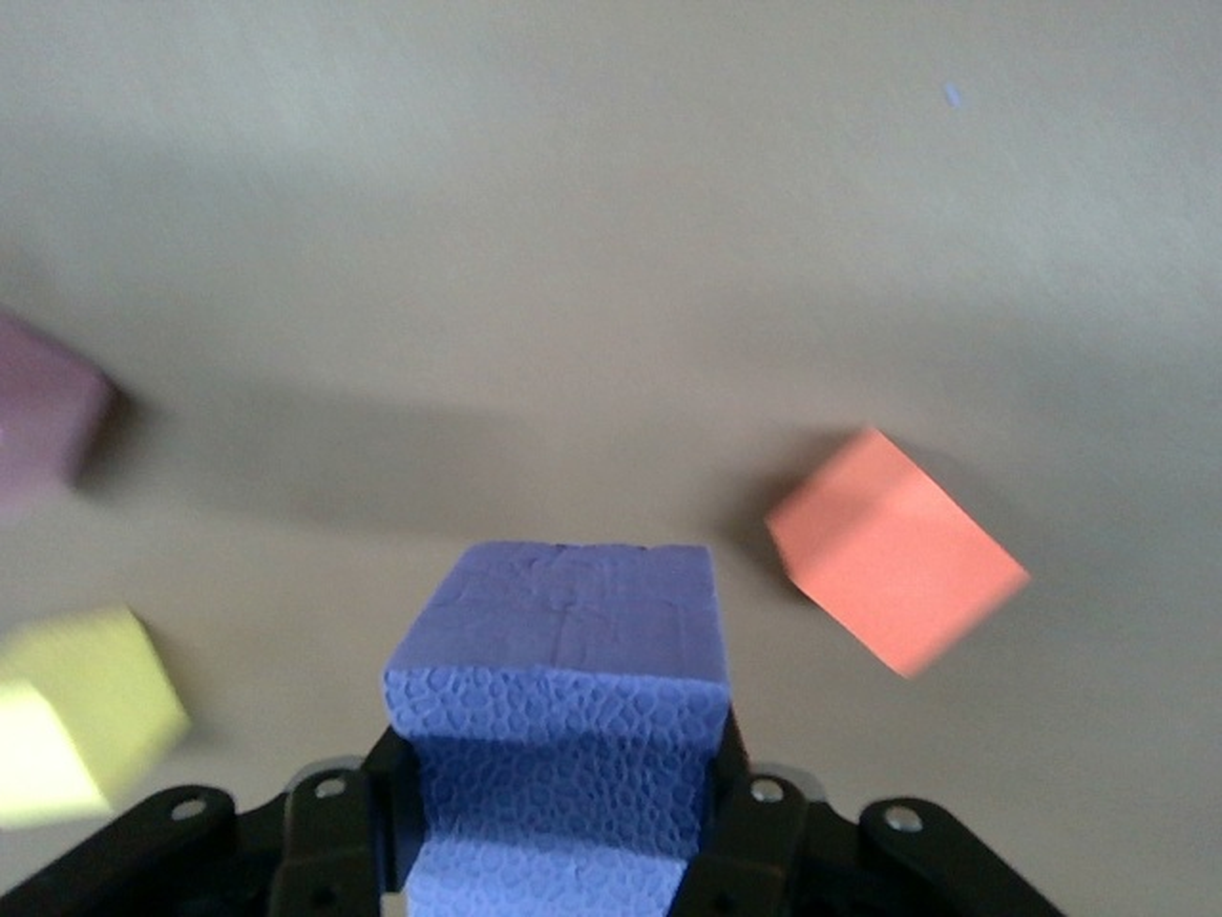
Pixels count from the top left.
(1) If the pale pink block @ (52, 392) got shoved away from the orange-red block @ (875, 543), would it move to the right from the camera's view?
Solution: No
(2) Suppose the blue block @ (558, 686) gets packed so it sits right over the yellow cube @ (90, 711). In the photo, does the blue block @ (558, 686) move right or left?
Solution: Left
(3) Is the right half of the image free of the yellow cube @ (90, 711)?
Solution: Yes
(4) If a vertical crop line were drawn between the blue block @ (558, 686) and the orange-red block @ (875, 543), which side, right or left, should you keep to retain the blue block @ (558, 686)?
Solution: Left
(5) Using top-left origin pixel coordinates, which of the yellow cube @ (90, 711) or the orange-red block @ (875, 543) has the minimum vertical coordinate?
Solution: The orange-red block
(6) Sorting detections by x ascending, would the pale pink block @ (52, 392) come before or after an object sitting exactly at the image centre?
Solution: Before
